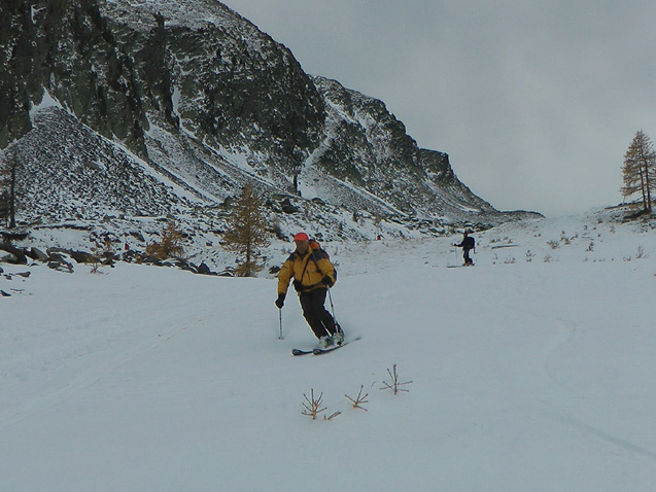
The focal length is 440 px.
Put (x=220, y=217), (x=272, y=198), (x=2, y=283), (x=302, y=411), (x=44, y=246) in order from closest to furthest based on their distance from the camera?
1. (x=302, y=411)
2. (x=2, y=283)
3. (x=44, y=246)
4. (x=220, y=217)
5. (x=272, y=198)

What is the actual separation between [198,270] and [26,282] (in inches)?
426

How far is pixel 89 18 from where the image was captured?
2491 inches

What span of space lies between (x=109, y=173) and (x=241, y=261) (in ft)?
94.2

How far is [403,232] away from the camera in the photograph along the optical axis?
147 ft

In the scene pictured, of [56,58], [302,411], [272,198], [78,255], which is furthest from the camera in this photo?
[56,58]

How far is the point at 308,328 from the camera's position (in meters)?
7.58

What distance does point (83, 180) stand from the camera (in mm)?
42944

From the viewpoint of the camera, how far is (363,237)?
4143 cm

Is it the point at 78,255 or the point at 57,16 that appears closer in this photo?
the point at 78,255

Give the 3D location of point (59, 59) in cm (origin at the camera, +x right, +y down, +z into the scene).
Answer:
(-3481, -2416, 5732)

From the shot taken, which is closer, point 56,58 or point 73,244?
point 73,244

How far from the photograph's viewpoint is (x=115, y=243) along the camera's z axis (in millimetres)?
26637

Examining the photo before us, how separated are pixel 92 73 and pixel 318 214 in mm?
42194

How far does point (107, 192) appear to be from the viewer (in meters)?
43.1

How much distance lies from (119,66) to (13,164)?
41197mm

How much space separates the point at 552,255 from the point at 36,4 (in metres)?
64.7

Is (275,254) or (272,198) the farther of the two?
(272,198)

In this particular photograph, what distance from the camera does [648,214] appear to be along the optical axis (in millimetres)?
28806

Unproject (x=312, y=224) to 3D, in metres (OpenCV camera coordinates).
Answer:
(-1.35, -1.80, 38.15)

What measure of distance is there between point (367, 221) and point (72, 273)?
35.3 meters

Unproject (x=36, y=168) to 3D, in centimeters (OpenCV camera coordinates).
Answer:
(-2722, -724, 4133)

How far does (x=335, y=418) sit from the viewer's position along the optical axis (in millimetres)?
3307
